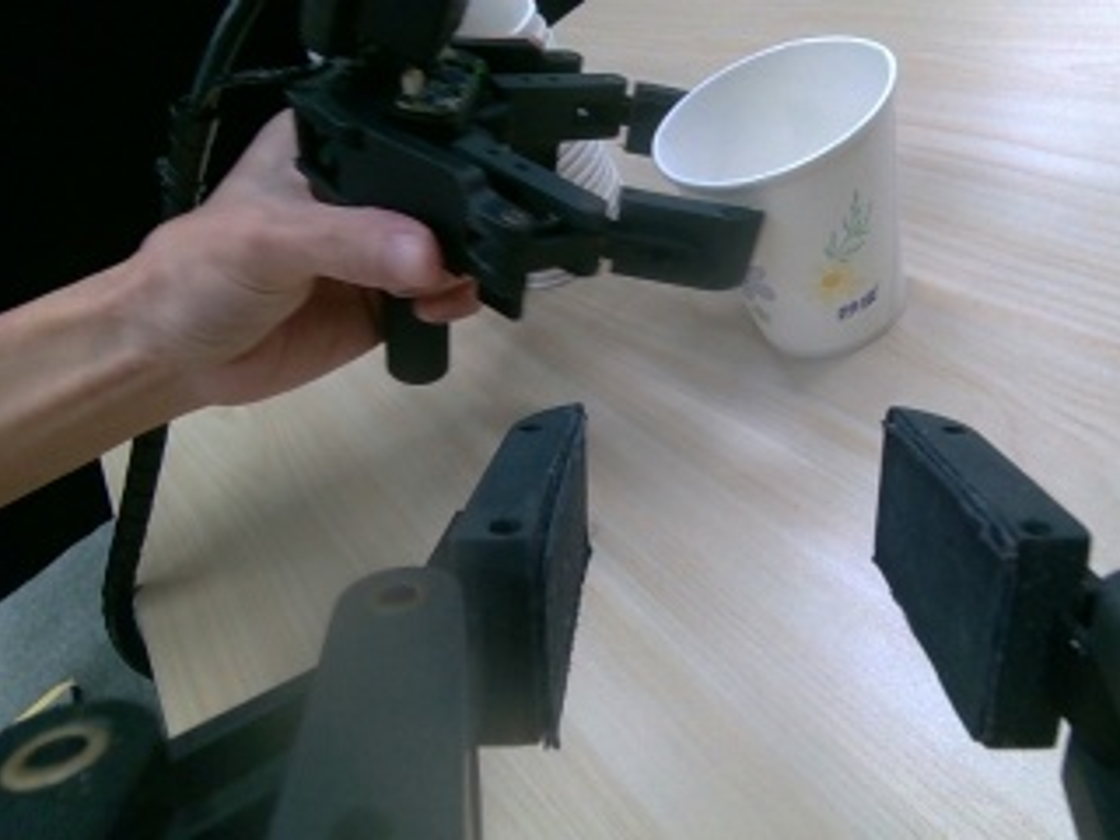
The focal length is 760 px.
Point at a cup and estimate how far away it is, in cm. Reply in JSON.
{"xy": [775, 141], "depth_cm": 25.4}
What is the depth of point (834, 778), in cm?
17.5
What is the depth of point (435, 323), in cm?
26.7
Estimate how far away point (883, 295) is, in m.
0.242
